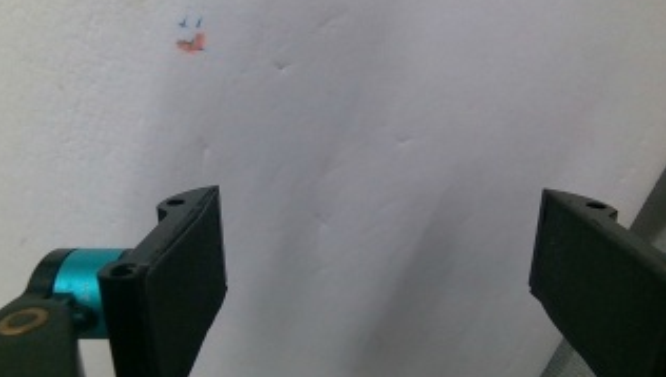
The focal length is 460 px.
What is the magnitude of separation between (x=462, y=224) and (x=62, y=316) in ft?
0.431

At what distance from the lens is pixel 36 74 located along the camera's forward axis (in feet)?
0.583

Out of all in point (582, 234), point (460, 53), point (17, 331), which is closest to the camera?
point (17, 331)

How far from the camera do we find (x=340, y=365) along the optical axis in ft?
0.588

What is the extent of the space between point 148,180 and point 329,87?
0.260ft

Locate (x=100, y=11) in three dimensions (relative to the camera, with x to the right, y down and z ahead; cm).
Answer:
(-8.7, -6.6, 17.0)

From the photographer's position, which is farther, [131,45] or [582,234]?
[131,45]

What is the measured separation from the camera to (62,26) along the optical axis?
6.82 inches

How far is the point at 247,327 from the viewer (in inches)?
7.17

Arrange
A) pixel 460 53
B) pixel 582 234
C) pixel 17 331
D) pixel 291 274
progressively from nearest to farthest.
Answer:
1. pixel 17 331
2. pixel 582 234
3. pixel 460 53
4. pixel 291 274

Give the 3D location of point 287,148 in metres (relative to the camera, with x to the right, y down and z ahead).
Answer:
(-0.017, -0.015, 0.168)

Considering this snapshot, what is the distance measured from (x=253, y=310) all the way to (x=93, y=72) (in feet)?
0.363

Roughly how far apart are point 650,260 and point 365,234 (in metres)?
0.106

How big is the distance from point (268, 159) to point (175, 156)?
0.120 ft

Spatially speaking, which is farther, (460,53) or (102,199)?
(102,199)

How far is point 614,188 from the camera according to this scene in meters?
0.155

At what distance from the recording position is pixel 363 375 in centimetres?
17.9

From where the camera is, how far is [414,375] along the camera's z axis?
17.6 cm

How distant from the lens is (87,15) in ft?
0.561

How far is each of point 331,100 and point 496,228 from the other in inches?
2.92

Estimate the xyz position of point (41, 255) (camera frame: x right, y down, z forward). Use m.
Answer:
(-0.122, 0.028, 0.190)

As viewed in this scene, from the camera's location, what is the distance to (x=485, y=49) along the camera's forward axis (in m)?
0.154

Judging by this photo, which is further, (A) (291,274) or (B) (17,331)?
(A) (291,274)
